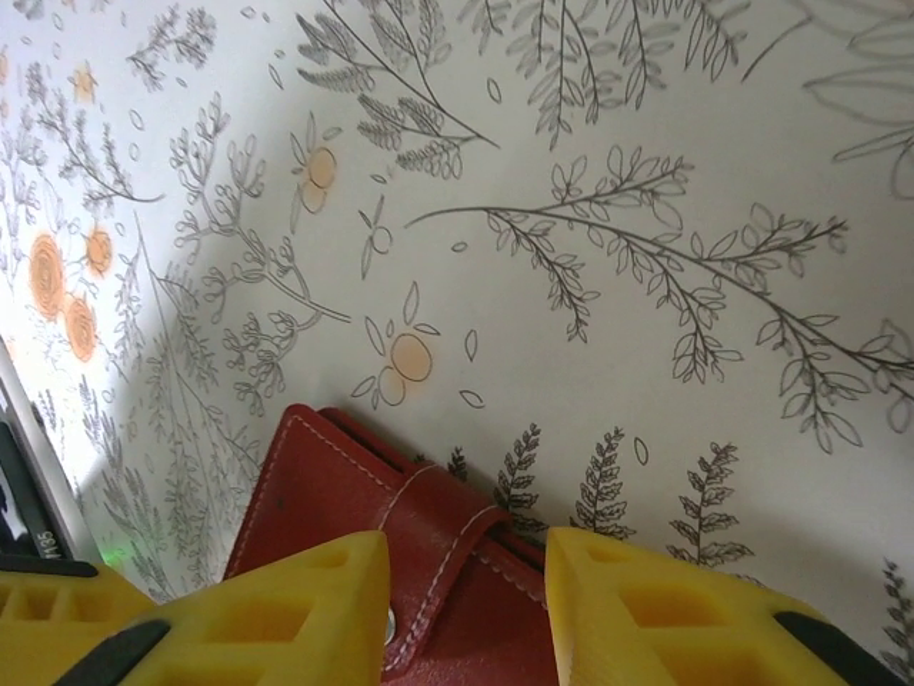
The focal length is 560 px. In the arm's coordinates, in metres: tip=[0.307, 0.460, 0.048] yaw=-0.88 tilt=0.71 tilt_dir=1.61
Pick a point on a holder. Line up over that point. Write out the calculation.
Holder: at (429, 550)
Where the gripper would land: (548, 505)
Offset right in the image ≈ -0.015 m
Offset up in the image ≈ -0.006 m
Image right, in the arm's axes = (cos(yaw), sin(yaw)) = (cos(-0.88), sin(-0.88)) = (0.637, -0.771)
Image up, in the arm's axes = (-sin(yaw), cos(yaw)) = (0.771, 0.637)
Move = offset right × image right + offset up × image up = -0.015 × (0.637, -0.771) + (-0.006) × (0.771, 0.637) = (-0.014, 0.008) m
New position = tip + move = (0.307, 0.460) + (-0.014, 0.008) = (0.293, 0.468) m
Distance to move = √((-0.014)² + 0.008²) = 0.016 m
Lined up already (within 0.02 m)? 0.016 < 0.02, so yes
